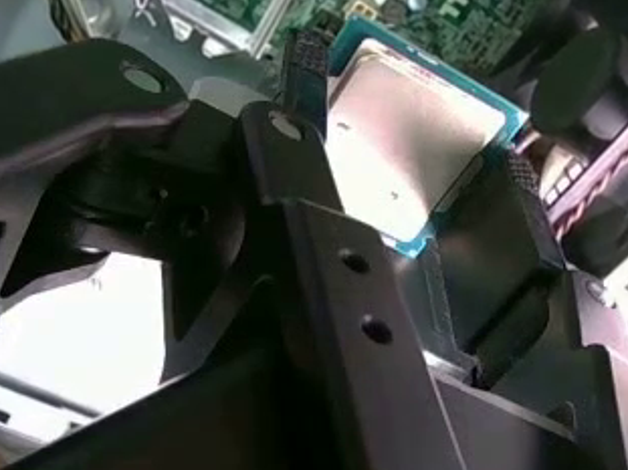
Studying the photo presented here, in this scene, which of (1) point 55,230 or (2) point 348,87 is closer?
(1) point 55,230

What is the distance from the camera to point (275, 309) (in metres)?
0.09

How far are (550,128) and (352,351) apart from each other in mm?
186

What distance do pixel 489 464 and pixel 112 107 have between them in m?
0.06

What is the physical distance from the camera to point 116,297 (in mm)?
237

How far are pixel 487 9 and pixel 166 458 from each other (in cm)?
29.8

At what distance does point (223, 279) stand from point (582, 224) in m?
0.15

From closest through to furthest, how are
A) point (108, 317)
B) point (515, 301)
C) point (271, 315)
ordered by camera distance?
point (271, 315)
point (515, 301)
point (108, 317)

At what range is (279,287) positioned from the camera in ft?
0.29

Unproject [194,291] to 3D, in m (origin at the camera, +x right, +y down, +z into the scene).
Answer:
(-0.017, 0.008, 0.113)

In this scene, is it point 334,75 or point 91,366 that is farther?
point 91,366

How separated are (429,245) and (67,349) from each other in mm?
131

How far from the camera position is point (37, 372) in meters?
0.25

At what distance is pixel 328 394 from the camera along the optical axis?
0.07 meters

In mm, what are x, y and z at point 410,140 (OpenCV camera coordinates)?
(18, -18, 153)

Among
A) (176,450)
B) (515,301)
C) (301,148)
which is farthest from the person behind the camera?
(515,301)

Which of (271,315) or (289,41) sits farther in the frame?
(289,41)

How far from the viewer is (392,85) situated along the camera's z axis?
14.6 cm

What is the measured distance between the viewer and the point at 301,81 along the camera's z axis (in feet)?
0.44

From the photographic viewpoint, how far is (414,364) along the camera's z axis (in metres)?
0.08

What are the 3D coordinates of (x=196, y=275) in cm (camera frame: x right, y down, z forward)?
(-1.7, 0.6, 11.4)

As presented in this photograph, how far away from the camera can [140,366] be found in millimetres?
253

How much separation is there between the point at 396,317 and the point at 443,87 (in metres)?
0.07
